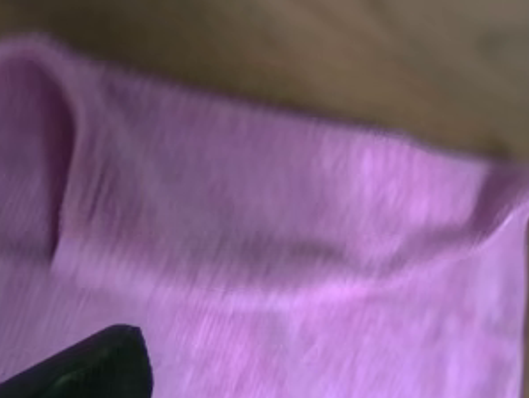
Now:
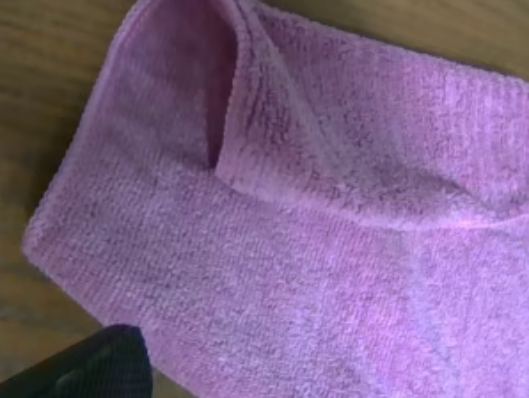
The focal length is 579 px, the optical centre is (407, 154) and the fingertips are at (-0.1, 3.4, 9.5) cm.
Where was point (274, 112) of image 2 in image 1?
[124, 193]
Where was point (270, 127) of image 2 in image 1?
[119, 210]
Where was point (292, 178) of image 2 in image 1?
[146, 266]
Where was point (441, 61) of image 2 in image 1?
[314, 124]
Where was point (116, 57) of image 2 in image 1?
out of view
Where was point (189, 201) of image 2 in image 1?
[19, 304]
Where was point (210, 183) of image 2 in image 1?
[47, 280]
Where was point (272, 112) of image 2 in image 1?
[121, 194]
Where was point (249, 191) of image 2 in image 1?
[95, 284]
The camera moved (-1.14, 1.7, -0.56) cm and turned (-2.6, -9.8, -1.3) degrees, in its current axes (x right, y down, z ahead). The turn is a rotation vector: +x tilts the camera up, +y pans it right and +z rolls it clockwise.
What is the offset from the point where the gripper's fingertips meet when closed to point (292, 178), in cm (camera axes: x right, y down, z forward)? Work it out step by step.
Same point in image 1: (146, 266)
Lens distortion: small
With the camera's turn undone = (146, 266) rotated by (2.6, 9.8, 1.3) degrees = (257, 229)
Parallax in y = 229 − 178 = 51 px
Pixels from centre = 229 − 154 = 75 px
Depth = (focal length × move down − pixels from centre × move ahead) ÷ parallax = (579 × 1.7 − 75 × (-0.56)) ÷ 51 = (984.3 − (-42)) ÷ 51 = 1026.3 ÷ 51 = 20.1 cm
Right of the camera = (x − centre x) × depth ÷ focal length = (292 − 407) × 20.1 ÷ 579 = -4.0 cm
Down from the camera = (y − centre y) × depth ÷ focal length = (178 − 154) × 20.1 ÷ 579 = 0.8 cm
Offset = (right, down, depth) − fingertips = (-4.0, 0.8, 20.1) − (-0.1, 3.4, 9.5) = (-3.9, -2.6, 10.6) cm
Between the fingers? no
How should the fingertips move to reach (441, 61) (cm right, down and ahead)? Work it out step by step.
Same point in image 1: (314, 124)
Lens distortion: small
With the camera's turn undone = (314, 124) rotated by (2.6, 9.8, 1.3) degrees = (415, 97)
Parallax in y = 97 − 61 = 36 px
Pixels from centre = 97 − 154 = -57 px
Depth = (focal length × move down − pixels from centre × move ahead) ÷ parallax = (579 × 1.7 − (-57) × (-0.56)) ÷ 36 = (984.3 − 31.92) ÷ 36 = 952.38 ÷ 36 = 26.5 cm
Right of the camera = (x − centre x) × depth ÷ focal length = (441 − 407) × 26.5 ÷ 579 = 1.6 cm
Down from the camera = (y − centre y) × depth ÷ focal length = (61 − 154) × 26.5 ÷ 579 = -4.3 cm
Offset = (right, down, depth) − fingertips = (1.6, -4.3, 26.5) − (-0.1, 3.4, 9.5) = (1.7, -7.7, 17.0) cm
Between the fingers? no
